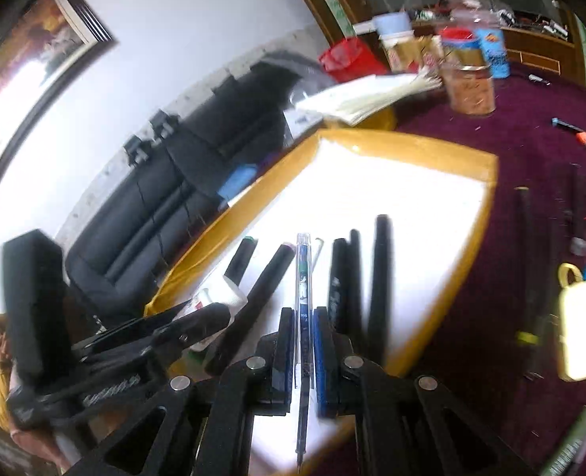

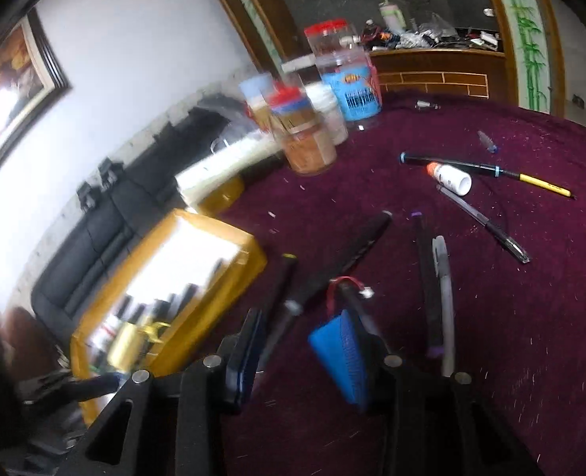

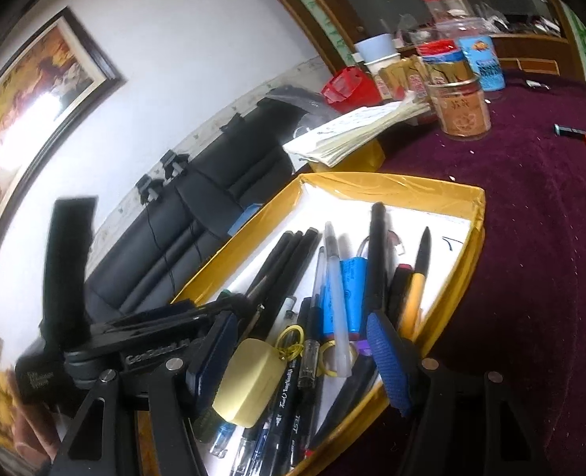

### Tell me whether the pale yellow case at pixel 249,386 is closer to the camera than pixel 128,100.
yes

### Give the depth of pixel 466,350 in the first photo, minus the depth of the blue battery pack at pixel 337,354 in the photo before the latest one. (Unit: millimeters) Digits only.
-46

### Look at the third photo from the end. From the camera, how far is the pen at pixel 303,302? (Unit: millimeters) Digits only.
121

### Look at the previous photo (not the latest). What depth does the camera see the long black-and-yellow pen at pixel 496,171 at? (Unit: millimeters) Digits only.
218

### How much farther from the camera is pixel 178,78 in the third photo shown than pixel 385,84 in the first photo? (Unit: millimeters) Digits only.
758

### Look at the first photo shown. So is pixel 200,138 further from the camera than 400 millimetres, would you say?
yes

